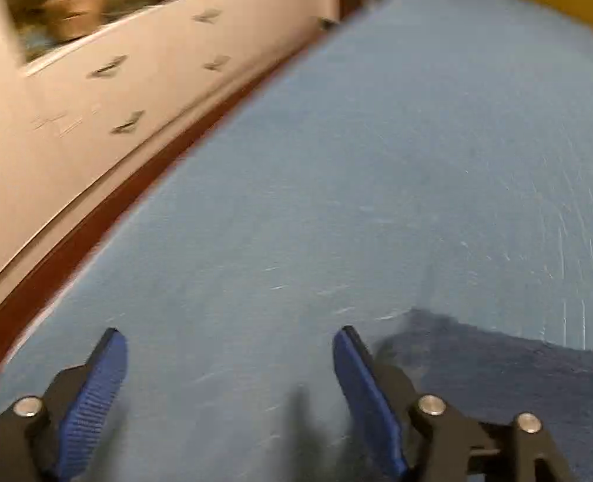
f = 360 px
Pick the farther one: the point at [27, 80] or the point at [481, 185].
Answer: The point at [27, 80]
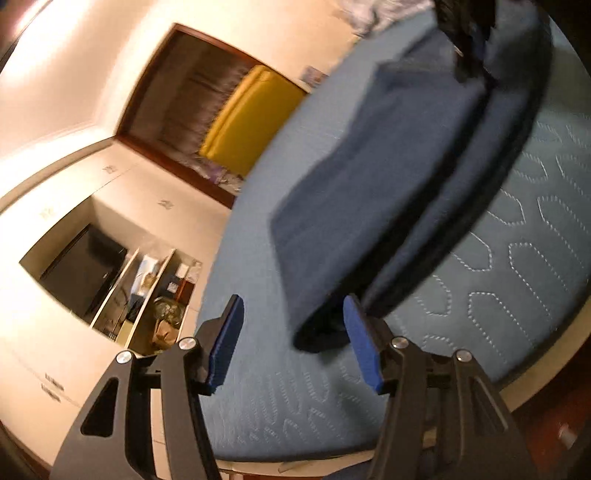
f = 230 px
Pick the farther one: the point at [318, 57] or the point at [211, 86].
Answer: The point at [211, 86]
